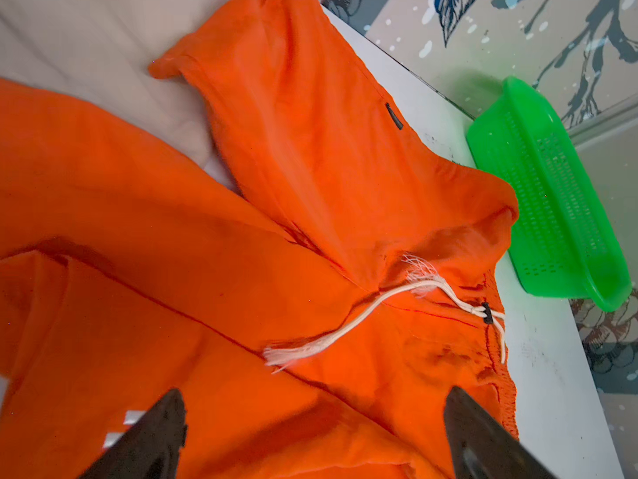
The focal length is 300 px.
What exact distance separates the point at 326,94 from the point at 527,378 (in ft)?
1.494

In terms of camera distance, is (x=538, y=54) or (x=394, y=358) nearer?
(x=394, y=358)

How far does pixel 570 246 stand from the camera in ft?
1.479

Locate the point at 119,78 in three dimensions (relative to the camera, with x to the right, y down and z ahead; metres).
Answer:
(-0.141, -0.106, 0.203)

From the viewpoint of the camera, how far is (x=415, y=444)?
10.47 inches

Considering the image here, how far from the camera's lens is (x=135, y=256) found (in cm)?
17.7

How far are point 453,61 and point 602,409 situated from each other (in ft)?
2.122

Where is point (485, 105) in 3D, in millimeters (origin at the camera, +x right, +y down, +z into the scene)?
(363, -273, 647)

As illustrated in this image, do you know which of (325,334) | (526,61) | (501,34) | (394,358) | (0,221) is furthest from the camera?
(526,61)

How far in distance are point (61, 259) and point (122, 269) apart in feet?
0.096

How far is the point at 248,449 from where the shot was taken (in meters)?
0.181

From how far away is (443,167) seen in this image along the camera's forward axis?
44.8 centimetres

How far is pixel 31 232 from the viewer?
153 mm

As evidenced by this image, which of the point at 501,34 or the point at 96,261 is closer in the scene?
the point at 96,261

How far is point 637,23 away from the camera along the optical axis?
498 mm

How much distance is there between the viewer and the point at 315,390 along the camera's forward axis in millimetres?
224

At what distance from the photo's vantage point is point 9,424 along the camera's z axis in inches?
4.89

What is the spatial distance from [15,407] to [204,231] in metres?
0.111

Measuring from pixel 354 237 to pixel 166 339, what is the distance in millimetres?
180

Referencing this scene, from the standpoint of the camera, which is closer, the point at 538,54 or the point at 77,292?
the point at 77,292

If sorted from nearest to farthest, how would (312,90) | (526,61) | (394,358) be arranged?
(394,358), (312,90), (526,61)

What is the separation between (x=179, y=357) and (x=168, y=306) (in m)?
0.030

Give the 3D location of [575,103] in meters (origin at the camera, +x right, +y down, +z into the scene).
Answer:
(0.552, -0.275, 0.644)
